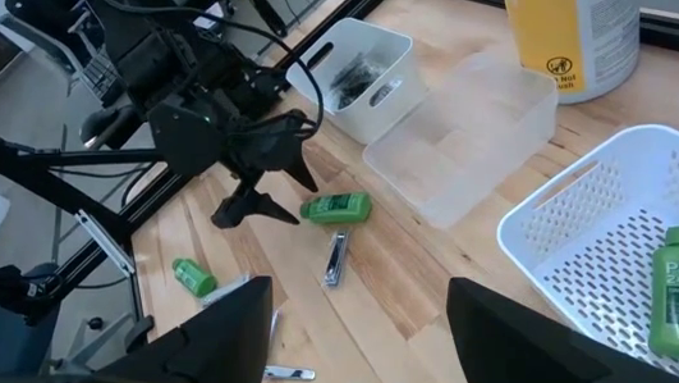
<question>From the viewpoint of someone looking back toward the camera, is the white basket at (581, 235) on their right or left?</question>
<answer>left</answer>
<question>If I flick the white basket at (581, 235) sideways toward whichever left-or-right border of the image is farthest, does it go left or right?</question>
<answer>left</answer>
